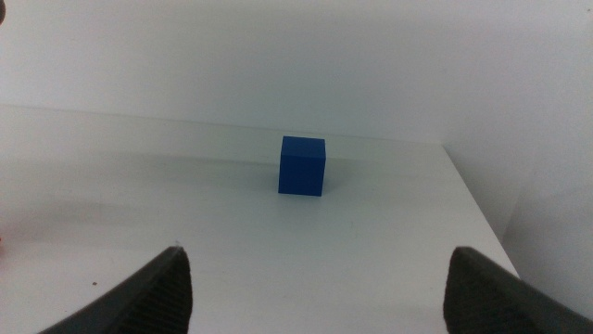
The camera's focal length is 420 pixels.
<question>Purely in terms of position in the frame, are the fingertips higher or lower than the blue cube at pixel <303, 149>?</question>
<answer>lower</answer>
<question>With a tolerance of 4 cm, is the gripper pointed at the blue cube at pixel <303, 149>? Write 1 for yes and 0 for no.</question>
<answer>0</answer>
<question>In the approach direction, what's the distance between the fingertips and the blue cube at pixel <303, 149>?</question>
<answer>14.0 in</answer>
